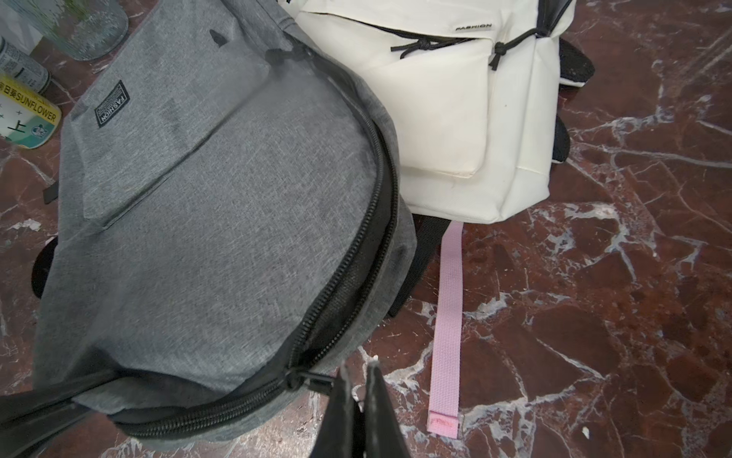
(1) What's the distance to the pink strap seen at (449, 317) from the camera position, in metres? Leave out the unit.
Solution: 0.256
(2) What's the distance to the spot at pixel (372, 415) from the camera position, in metres? Leave out the unit.
Solution: 0.070
(3) What's the distance to the spot at pixel (657, 28) from the camera position, in metres? Leave out the unit.
Solution: 0.330
(4) What's the distance to the spot at pixel (655, 137) from the camera position, in metres? Leave out the unit.
Solution: 0.289
(5) What's the distance to the spot at pixel (618, 419) from the camera position, in metres? Leave out the unit.
Solution: 0.220
(6) What's the distance to the spot at pixel (129, 52) from the camera position, in metres? Leave out the unit.
Solution: 0.294
